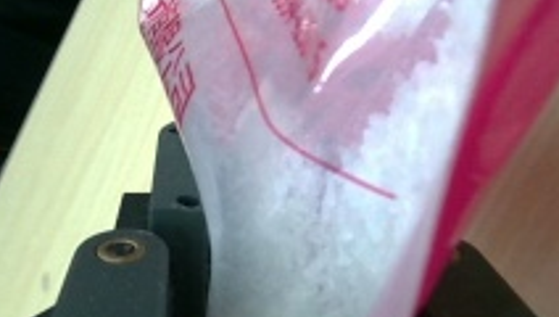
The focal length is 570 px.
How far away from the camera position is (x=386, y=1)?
6.2cm

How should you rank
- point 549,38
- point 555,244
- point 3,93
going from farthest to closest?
point 3,93 > point 555,244 > point 549,38

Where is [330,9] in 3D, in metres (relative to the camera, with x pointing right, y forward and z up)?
(0.006, 0.069, 0.018)

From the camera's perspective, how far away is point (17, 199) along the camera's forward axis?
1.514 ft

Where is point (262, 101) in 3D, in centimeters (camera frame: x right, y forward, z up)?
(-0.3, 7.8, 0.8)

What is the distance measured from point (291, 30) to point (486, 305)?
0.135ft

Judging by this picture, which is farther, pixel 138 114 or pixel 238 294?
pixel 138 114

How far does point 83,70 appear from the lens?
1.457ft

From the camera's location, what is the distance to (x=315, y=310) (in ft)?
0.23

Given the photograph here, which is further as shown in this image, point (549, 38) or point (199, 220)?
point (199, 220)

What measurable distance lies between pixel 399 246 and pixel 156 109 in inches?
10.75

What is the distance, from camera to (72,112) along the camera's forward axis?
42.8 centimetres

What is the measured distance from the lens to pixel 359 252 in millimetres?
65

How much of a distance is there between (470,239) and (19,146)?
0.46 meters

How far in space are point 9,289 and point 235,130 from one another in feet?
1.28

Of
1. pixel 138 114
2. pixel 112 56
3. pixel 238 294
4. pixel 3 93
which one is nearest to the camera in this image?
pixel 238 294

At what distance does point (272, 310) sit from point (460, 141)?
0.03 m

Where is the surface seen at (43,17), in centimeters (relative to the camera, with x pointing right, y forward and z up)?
(-67.0, 156.2, 40.2)

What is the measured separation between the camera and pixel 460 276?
0.08 metres

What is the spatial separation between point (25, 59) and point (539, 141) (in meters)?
1.65

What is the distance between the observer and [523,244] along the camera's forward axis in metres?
0.15

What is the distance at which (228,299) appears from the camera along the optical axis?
8.1 centimetres

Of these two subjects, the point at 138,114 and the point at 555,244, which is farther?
the point at 138,114
